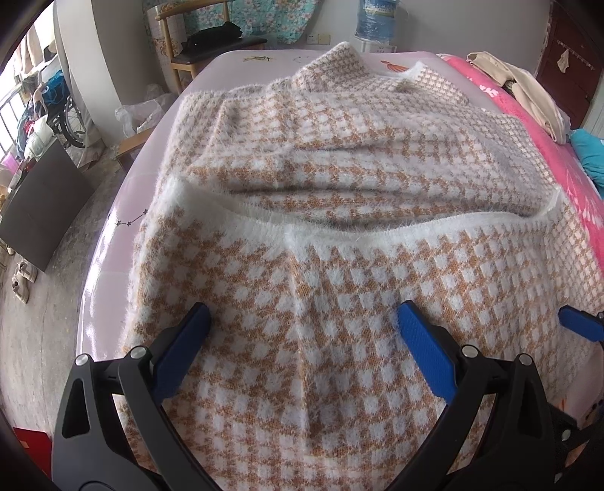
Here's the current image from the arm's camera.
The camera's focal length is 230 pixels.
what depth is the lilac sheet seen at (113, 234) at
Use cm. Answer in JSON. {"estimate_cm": 15.0}
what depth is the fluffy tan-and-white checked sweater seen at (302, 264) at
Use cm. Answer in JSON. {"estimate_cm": 11.6}
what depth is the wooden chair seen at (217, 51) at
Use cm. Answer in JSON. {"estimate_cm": 70.4}
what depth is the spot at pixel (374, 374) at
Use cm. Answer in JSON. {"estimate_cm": 8.9}
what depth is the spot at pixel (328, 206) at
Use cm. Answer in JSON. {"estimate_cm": 13.2}
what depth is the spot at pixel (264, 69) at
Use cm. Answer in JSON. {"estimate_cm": 32.4}
